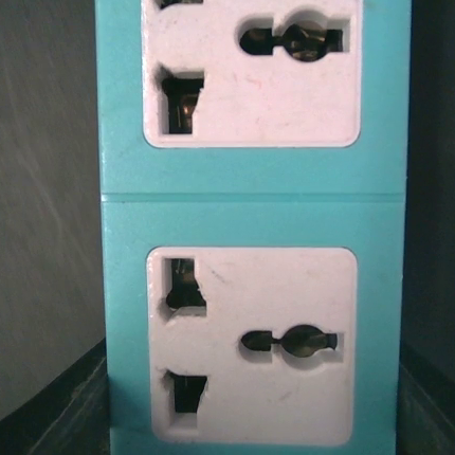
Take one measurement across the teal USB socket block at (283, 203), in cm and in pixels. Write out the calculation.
True span ≈ 4.9 cm
Endpoints: (102, 203), (403, 203)
Span in the image = 403 − 102 = 301 px
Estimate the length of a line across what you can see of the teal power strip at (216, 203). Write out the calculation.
True span ≈ 4.9 cm
Endpoints: (102, 203), (403, 203)
Span in the image = 403 − 102 = 301 px
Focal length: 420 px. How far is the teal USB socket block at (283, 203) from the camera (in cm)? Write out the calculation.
Depth = focal length × true span ÷ span in the image = 420 × 4.9 ÷ 301 = 6.8 cm
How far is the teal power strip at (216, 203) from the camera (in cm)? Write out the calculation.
Depth = focal length × true span ÷ span in the image = 420 × 4.9 ÷ 301 = 6.8 cm
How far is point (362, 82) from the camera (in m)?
0.065
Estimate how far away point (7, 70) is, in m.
0.094
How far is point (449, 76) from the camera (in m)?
0.090
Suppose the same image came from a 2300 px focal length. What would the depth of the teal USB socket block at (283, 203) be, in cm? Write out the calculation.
Depth = focal length × true span ÷ span in the image = 2300 × 4.9 ÷ 301 = 37.4 cm
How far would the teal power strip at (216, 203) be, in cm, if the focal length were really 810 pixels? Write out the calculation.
Depth = focal length × true span ÷ span in the image = 810 × 4.9 ÷ 301 = 13.2 cm
